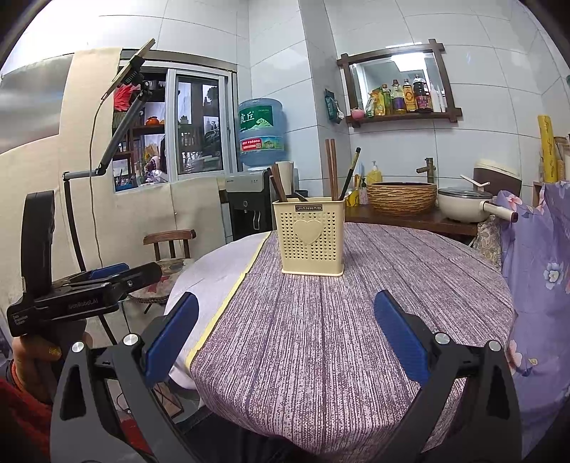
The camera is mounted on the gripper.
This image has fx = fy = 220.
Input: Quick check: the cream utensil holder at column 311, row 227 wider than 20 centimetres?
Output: no
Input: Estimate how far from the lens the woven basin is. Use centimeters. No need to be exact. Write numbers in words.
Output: eighty-seven centimetres
